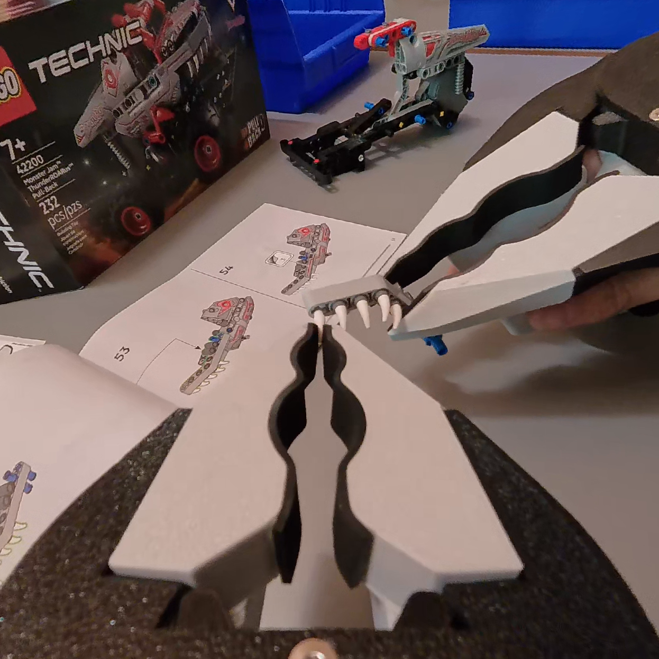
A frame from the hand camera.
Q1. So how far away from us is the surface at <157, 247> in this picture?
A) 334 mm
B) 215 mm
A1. A

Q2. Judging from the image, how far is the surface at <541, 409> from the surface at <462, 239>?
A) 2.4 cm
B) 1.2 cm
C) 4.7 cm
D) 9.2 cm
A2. D

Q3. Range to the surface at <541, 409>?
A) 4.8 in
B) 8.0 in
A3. B

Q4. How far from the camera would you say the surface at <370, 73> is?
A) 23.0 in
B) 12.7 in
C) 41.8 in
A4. A

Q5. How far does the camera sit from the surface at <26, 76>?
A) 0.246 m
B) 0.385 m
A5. A

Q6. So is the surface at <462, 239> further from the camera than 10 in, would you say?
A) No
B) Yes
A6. A

